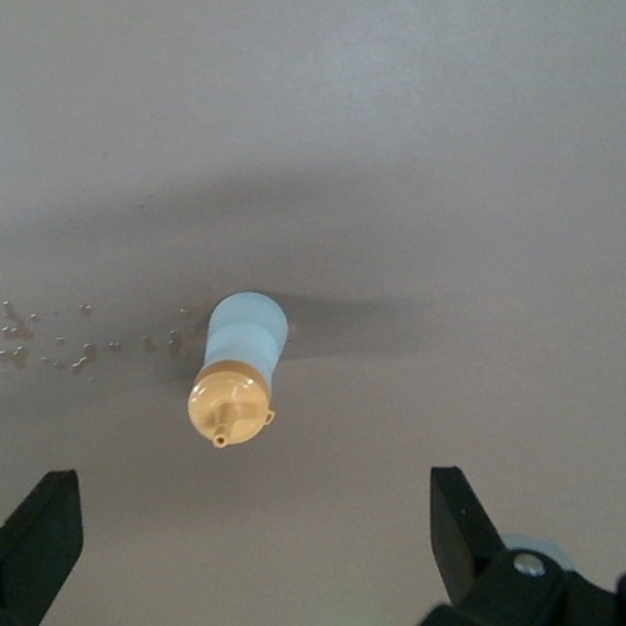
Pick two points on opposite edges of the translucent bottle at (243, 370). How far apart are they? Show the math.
Real span ≈ 4.9 cm
Opposite edges: (204, 364), (270, 375)
Span in pixels = √((270 − 204)² + (375 − 364)²) = 67 px
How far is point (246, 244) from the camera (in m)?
0.530
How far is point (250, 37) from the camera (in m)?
0.490
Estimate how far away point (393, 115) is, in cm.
50.3
